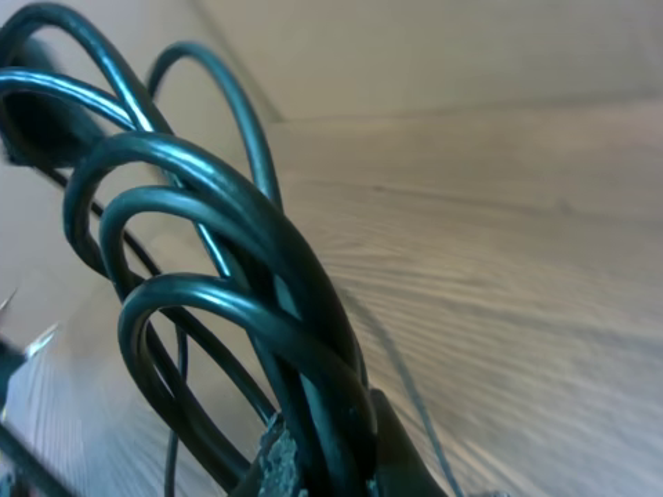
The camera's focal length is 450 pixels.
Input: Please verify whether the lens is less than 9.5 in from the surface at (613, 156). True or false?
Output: False
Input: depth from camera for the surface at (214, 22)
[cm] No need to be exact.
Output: About 98 cm
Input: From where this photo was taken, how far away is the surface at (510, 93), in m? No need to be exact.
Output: About 0.55 m
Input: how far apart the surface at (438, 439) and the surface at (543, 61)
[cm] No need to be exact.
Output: About 41 cm
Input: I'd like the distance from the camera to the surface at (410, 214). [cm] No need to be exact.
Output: About 52 cm
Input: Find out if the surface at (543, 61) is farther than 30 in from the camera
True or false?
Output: False
